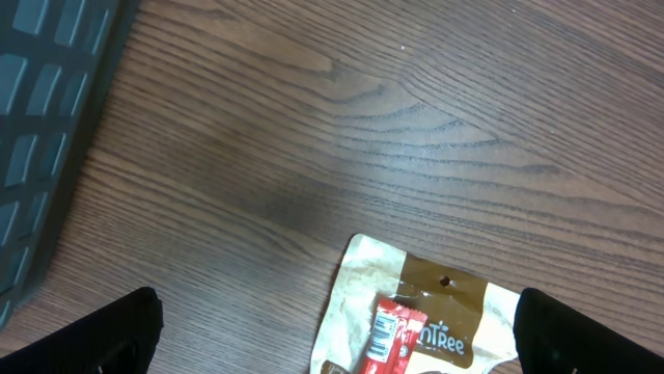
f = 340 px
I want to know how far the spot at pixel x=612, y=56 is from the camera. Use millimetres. It's 242 mm away.
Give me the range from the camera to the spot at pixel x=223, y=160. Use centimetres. Approximately 24.2 cm.
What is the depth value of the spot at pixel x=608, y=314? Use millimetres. Close to 271 mm.
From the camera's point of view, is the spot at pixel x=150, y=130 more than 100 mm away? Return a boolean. true
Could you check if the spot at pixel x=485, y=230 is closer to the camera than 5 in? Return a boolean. false
